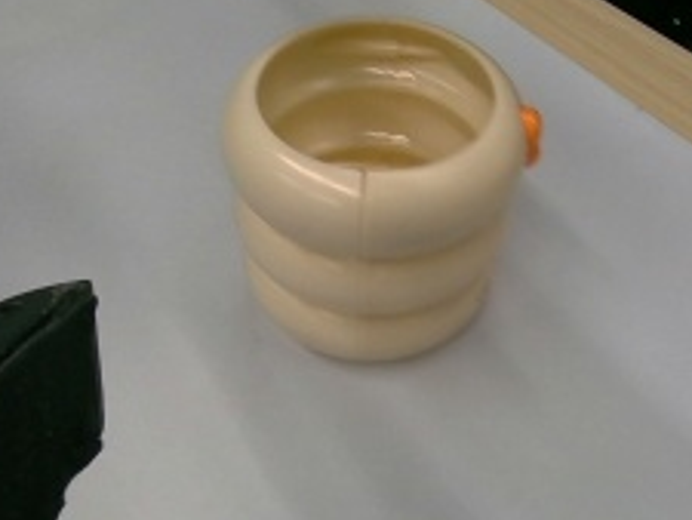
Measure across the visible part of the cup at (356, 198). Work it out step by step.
True span ~ 12.6 cm
Edge pixels: (303, 342), (421, 25)
Span in pixels = sqrt((421 - 303)**2 + (342 - 25)**2) = 338 px
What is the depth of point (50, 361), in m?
0.077
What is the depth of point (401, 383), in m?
0.261
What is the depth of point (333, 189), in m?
0.194
